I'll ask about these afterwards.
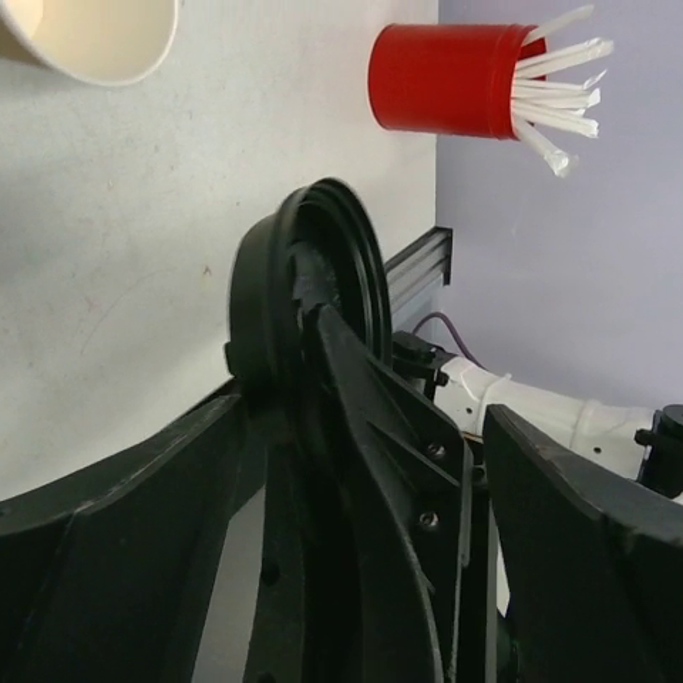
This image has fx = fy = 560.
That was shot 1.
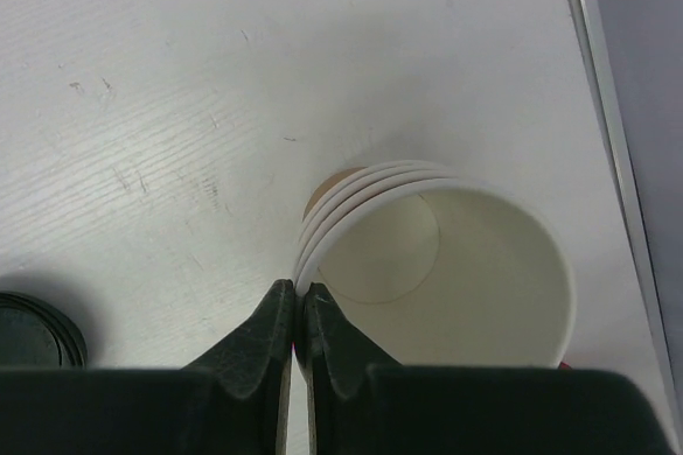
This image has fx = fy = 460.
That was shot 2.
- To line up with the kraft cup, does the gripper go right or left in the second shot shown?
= right
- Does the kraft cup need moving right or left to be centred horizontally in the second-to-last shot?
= right
